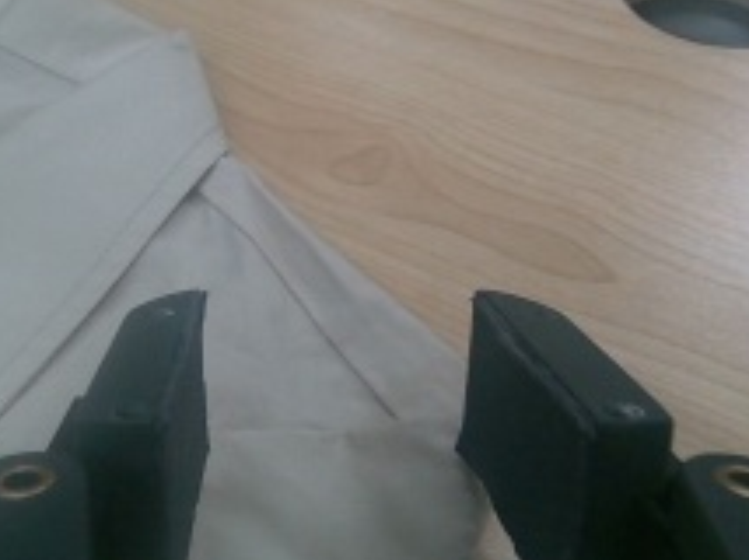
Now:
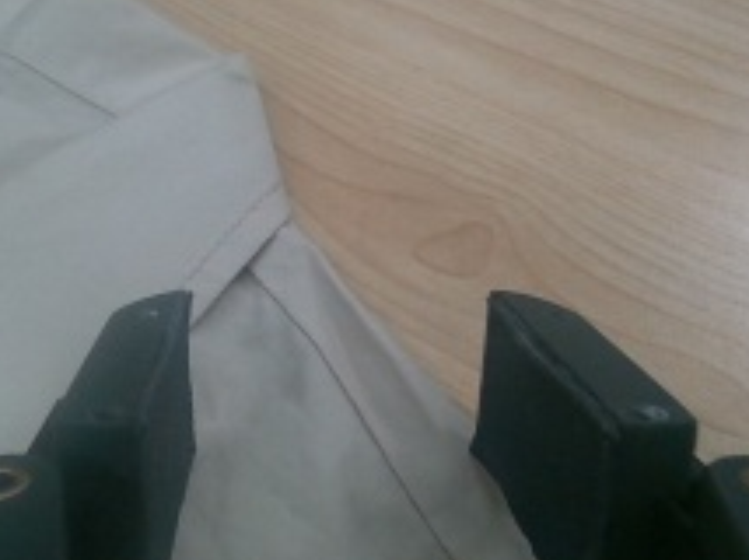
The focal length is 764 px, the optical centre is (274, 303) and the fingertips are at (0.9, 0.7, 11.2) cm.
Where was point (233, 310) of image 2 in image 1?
[186, 220]
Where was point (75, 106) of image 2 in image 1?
[49, 80]
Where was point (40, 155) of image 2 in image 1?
[24, 119]
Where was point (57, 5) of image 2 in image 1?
[29, 4]
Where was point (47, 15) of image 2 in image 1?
[21, 13]
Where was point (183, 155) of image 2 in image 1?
[139, 108]
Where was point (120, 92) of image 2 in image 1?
[86, 66]
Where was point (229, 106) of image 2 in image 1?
[174, 69]
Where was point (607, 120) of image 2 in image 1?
[481, 62]
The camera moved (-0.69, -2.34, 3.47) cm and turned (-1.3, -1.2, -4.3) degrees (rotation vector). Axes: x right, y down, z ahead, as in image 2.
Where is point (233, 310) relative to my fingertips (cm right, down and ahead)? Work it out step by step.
In image 1: (186, 220)
Lens distortion: small
Without the rotation = (186, 220) rotated by (1.3, 1.2, 4.3) degrees = (209, 197)
Parallax in y = 197 - 310 = -113 px
Pixels from centre = 197 - 303 = -106 px
Depth = (focal length * move down - pixels from centre * move ahead) / parallax = (764 * (-2.34) - (-106) * 3.47) / (-113) = (-1787.76 - (-367.82)) / (-113) = -1419.94 / (-113) = 12.6 cm
Right of the camera = (x - centre x) * depth / focal length = (233 - 274) * 12.6 / 764 = -0.7 cm
Down from the camera = (y - centre y) * depth / focal length = (310 - 303) * 12.6 / 764 = 0.1 cm
From the fingertips = (right, down, depth) - fingertips = (-0.7, 0.1, 12.6) - (0.9, 0.7, 11.2) = (-1.6, -0.6, 1.4) cm
Between the fingers? maybe
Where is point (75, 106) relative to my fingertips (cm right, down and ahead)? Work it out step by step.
In image 1: (49, 80)
Lens distortion: small
Without the rotation = (49, 80) rotated by (1.3, 1.2, 4.3) degrees = (83, 47)
Parallax in y = 47 - 106 = -59 px
Pixels from centre = 47 - 303 = -256 px
Depth = (focal length * move down - pixels from centre * move ahead) / parallax = (764 * (-2.34) - (-256) * 3.47) / (-59) = (-1787.76 - (-888.32)) / (-59) = -899.44 / (-59) = 15.2 cm
Right of the camera = (x - centre x) * depth / focal length = (75 - 274) * 15.2 / 764 = -4.0 cm
Down from the camera = (y - centre y) * depth / focal length = (106 - 303) * 15.2 / 764 = -3.9 cm
From the fingertips = (right, down, depth) - fingertips = (-4.0, -3.9, 15.2) - (0.9, 0.7, 11.2) = (-4.9, -4.6, 4.0) cm
Between the fingers? no
